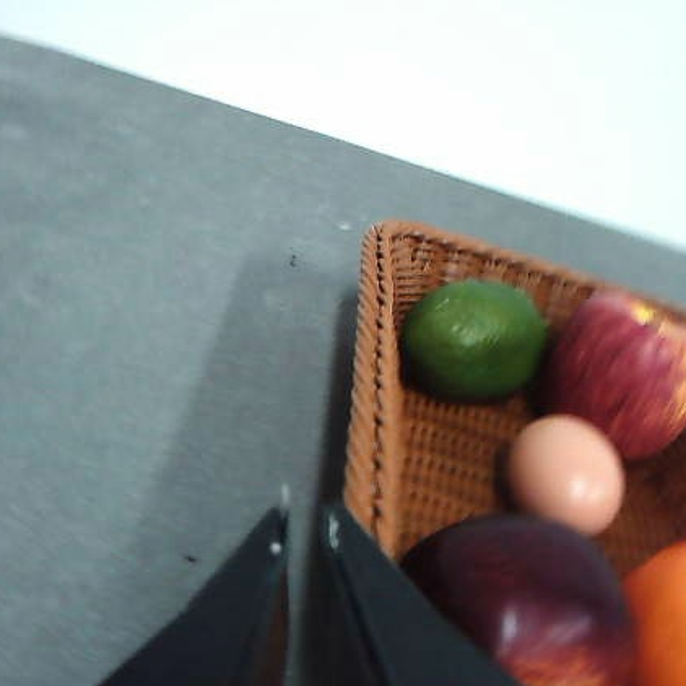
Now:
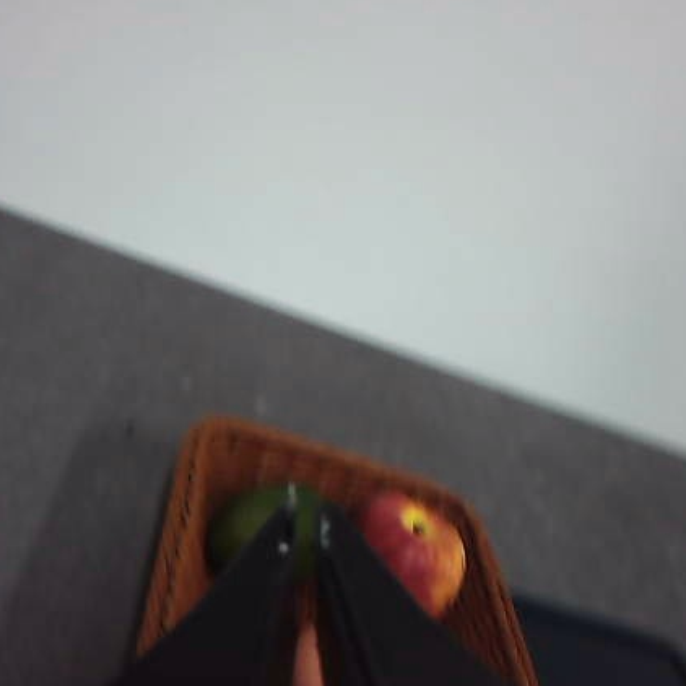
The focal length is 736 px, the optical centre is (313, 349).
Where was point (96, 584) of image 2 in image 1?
[281, 388]
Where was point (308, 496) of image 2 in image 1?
[512, 292]
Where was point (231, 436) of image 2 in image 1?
[415, 235]
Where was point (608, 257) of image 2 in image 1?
out of view
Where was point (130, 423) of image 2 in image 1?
[293, 254]
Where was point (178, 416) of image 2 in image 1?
[340, 252]
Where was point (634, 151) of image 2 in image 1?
out of view
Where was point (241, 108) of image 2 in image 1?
out of view
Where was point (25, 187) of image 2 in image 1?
[160, 48]
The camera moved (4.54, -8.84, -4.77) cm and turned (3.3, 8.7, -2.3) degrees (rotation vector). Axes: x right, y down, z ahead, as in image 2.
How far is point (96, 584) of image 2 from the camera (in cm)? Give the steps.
In image 1: (281, 388)
Lens distortion: small
With the camera's turn undone = (281, 388) rotated by (-3.3, -8.7, 2.3) degrees = (165, 428)
Shift in y = 428 - 584 = -156 px
Pixels from centre = 428 - 349 = 79 px
Depth = (focal length * move down - pixels from centre * move ahead) / shift = (736 * (-8.84) - 79 * (-4.77)) / (-156) = (-6506.24 - (-376.83)) / (-156) = -6129.41 / (-156) = 39.3 cm
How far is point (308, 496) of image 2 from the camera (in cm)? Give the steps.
In image 1: (512, 292)
Lens distortion: small
With the camera's turn undone = (512, 292) rotated by (-3.3, -8.7, 2.3) degrees = (397, 341)
Shift in y = 341 - 496 = -155 px
Pixels from centre = 341 - 349 = -8 px
Depth = (focal length * move down - pixels from centre * move ahead) / shift = (736 * (-8.84) - (-8) * (-4.77)) / (-155) = (-6506.24 - 38.16) / (-155) = -6544.4 / (-155) = 42.2 cm
